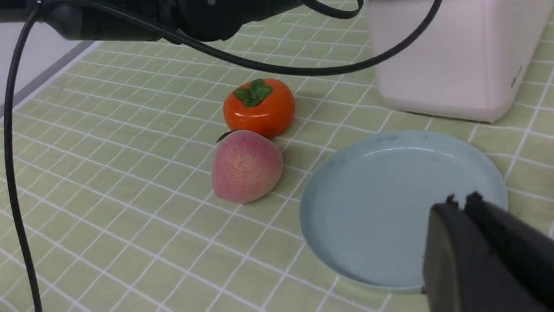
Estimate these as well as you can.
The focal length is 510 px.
The peach at x=247, y=170 — how wide is it in reality in centimeters? Just the number. 7.2
Tell me how far into the scene the plate at x=376, y=187 sits, measured from the camera. I need it in centimeters. Just the number. 52.2
How far apart are the persimmon at x=260, y=103 and the peach at x=247, y=170 in real space, point to point in centimeters? Just the number. 11.0
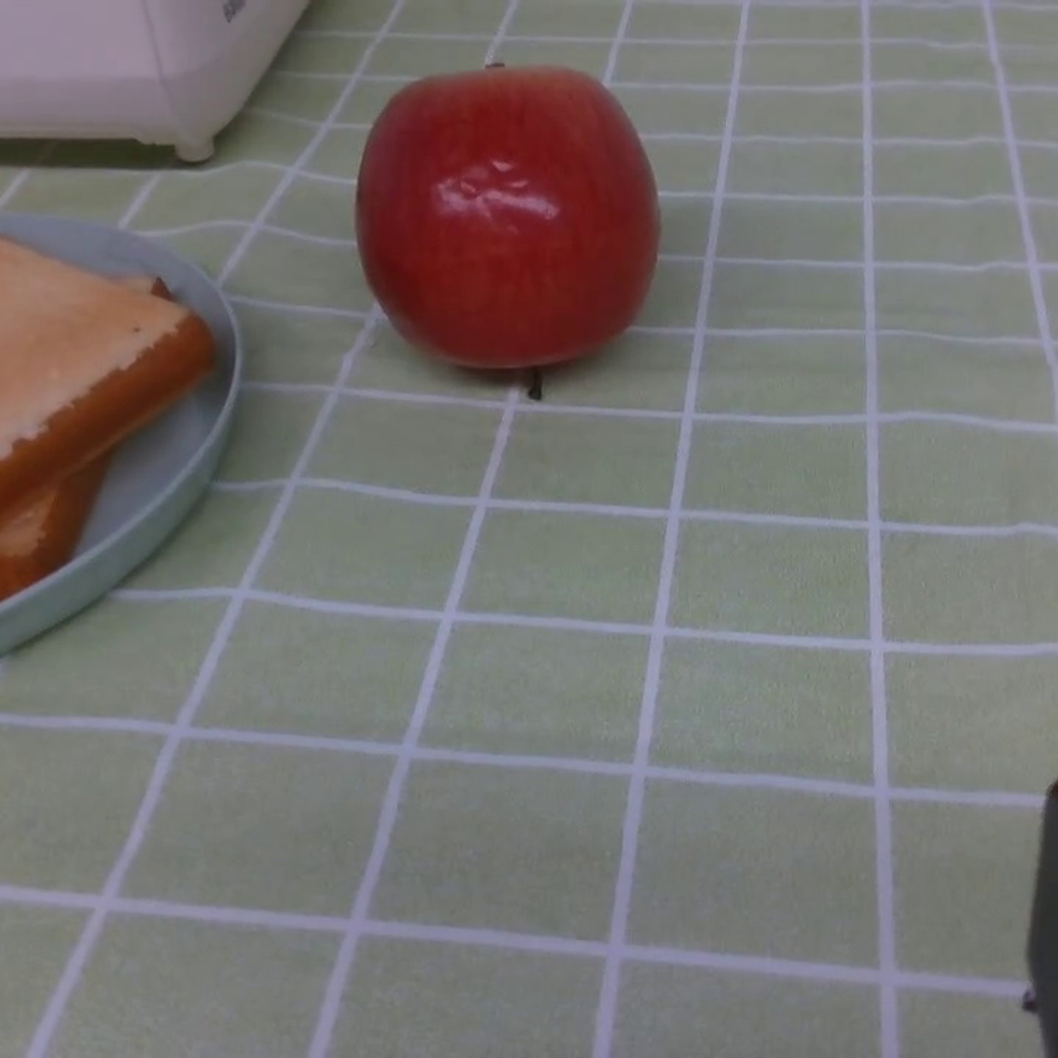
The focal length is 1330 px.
The red apple at x=507, y=207 — how wide is it in reality in centimeters? Just the number. 7.6
Tell me how far into the scene the red apple at x=507, y=207 sits, measured from the camera. I need it in centimeters. Just the number. 31.6
